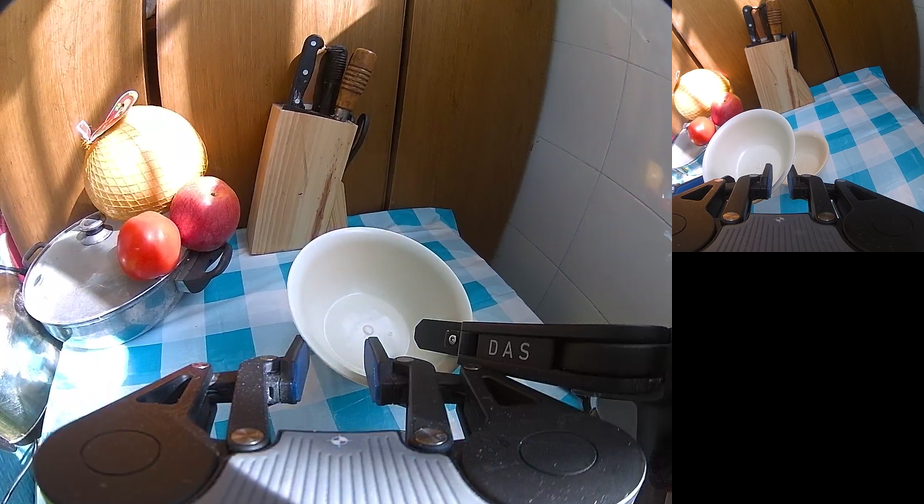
Q: Distance of the blue-and-white checked cloth at pixel (877, 132) from the lens? A rough figure will do. Spell it out.
A: Twelve inches
Q: Can you measure the point at (847, 112) to the blue-and-white checked cloth at pixel (877, 132)? A rough figure will do. Spell it out.
A: Four inches
Q: Verify: the point at (712, 129) has smaller depth from the camera than the point at (759, 151).
A: No
Q: i need the depth for the point at (847, 112)
A rough figure will do. Spell it out.
A: Fifteen inches
Q: Guess how far the point at (718, 81) is from the lens. A rough figure will do. Spell it out.
A: Fifteen inches
